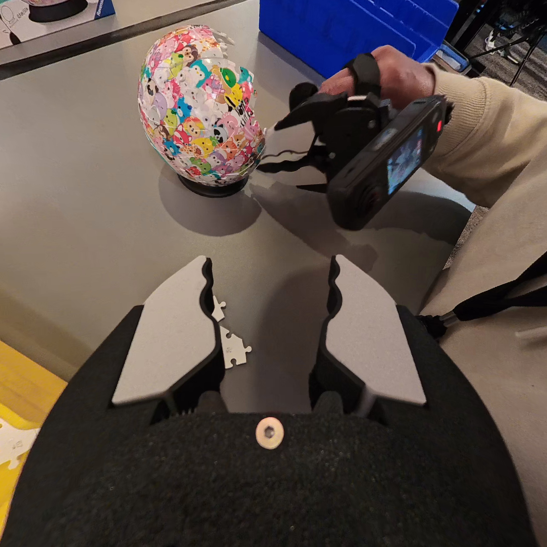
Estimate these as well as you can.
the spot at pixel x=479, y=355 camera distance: 20.4 centimeters
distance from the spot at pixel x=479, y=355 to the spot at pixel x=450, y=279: 9.9 centimeters
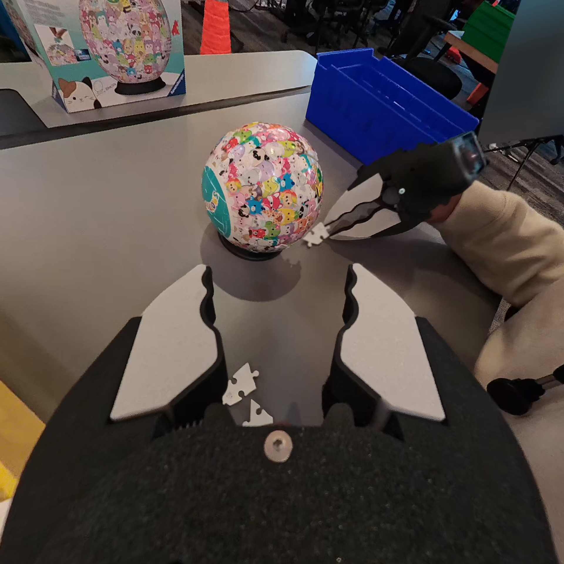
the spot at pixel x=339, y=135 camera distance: 47.2 centimeters
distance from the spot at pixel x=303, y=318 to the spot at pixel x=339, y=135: 39.6 centimeters
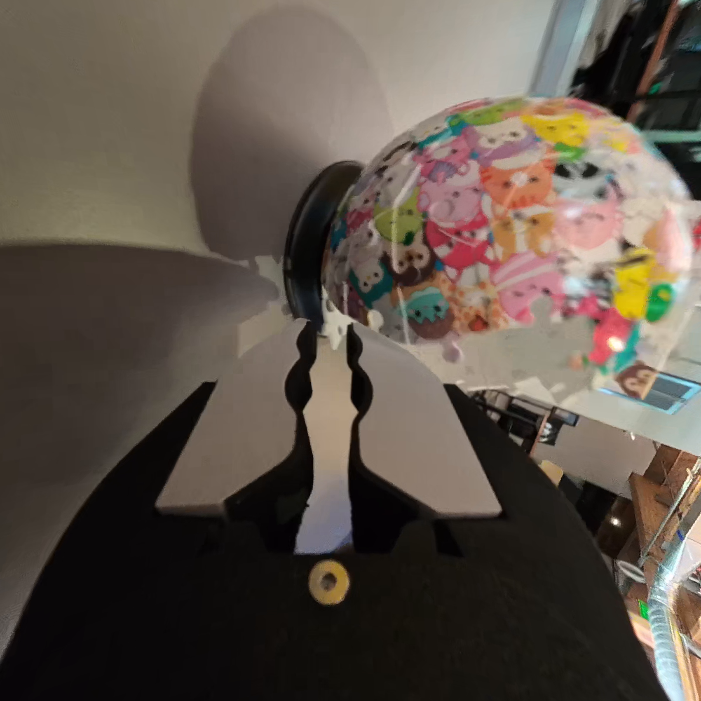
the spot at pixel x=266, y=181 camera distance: 12.7 centimeters
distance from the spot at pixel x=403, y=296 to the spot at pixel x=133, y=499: 8.0 centimeters
